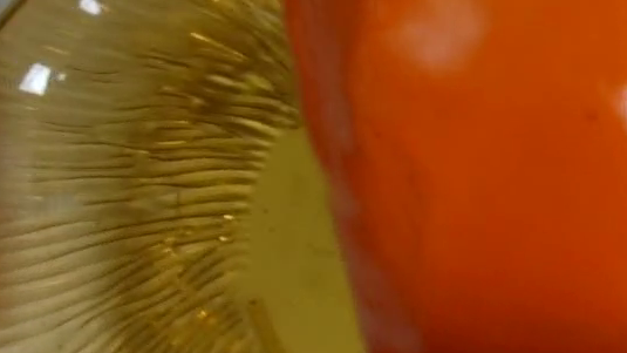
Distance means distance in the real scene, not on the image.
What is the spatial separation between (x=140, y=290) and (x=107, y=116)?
5.2 centimetres

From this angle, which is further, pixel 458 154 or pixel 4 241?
pixel 4 241

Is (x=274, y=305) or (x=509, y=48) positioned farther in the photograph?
(x=274, y=305)

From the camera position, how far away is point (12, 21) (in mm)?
322

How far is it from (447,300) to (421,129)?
0.047 feet

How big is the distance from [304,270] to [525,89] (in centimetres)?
23.7

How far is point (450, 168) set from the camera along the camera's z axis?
0.080 meters

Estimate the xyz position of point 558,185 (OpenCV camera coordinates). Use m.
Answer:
(0.018, 0.001, 0.077)

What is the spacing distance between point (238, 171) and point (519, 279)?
0.245m

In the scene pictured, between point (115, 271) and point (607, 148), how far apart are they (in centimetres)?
25.8

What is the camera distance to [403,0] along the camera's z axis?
7.8 centimetres

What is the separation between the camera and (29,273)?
316mm

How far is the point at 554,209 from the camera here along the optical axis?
0.078 m

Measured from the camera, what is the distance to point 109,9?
12.83 inches

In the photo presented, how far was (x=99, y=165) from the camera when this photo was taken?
0.327 metres

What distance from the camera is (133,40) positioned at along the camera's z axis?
1.075 feet

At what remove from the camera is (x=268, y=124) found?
0.322 m

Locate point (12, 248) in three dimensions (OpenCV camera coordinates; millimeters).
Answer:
(-83, 21, 318)

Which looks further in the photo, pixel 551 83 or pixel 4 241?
pixel 4 241

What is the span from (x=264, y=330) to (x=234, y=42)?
0.277ft

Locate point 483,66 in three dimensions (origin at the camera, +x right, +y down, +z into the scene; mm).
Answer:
(12, -8, 77)
